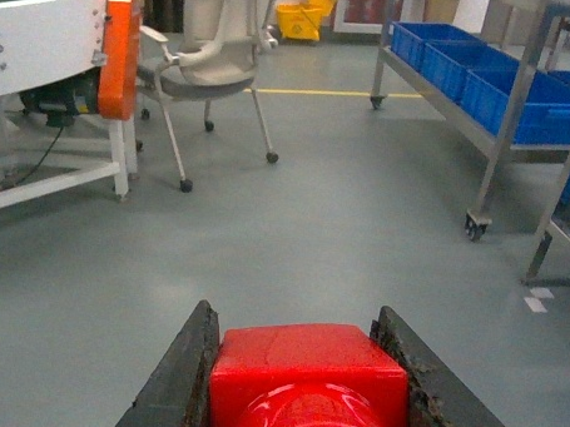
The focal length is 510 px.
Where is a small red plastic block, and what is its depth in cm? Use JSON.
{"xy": [307, 408], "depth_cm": 7.1}
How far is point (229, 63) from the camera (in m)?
2.115
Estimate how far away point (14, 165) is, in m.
2.242
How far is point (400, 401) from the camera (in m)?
0.079
